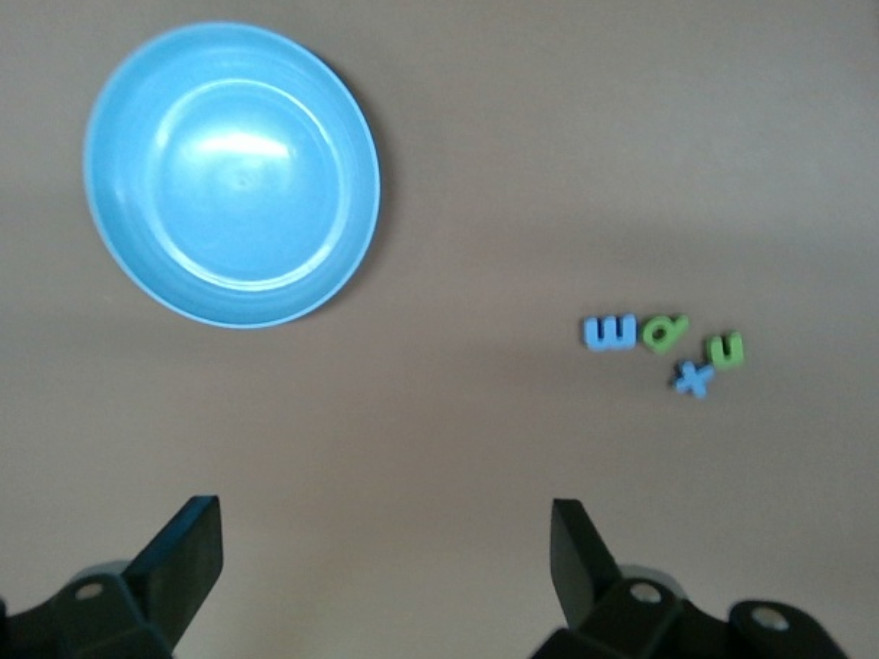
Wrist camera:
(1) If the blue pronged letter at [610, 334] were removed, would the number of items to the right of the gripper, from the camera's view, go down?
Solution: yes
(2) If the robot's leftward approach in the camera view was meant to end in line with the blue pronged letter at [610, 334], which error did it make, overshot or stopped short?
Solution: overshot
